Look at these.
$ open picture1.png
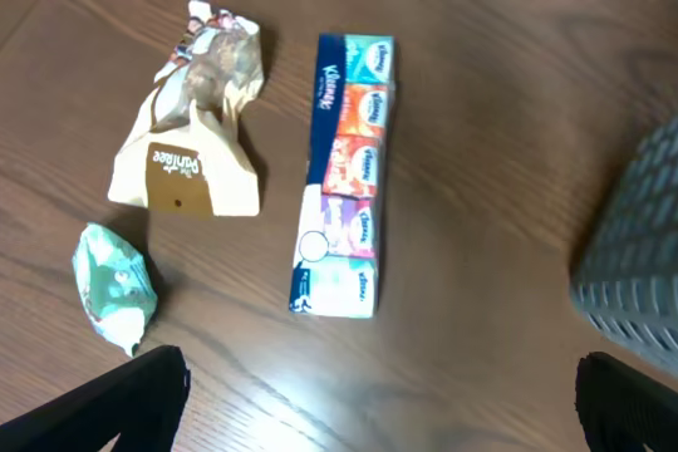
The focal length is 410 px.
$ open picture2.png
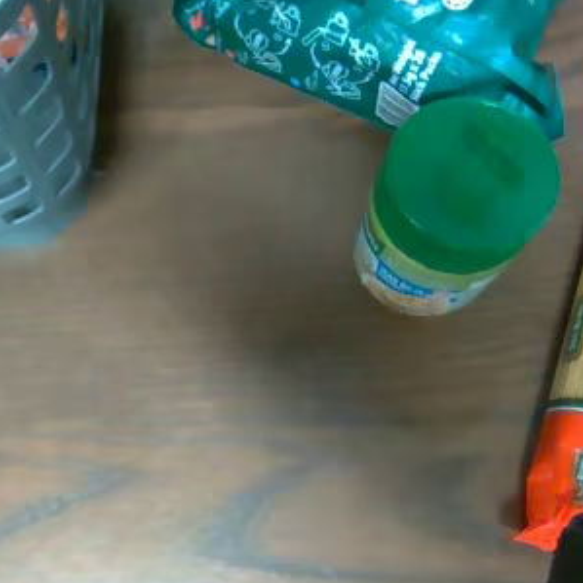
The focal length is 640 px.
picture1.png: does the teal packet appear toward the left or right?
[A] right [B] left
B
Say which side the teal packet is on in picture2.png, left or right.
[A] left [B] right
B
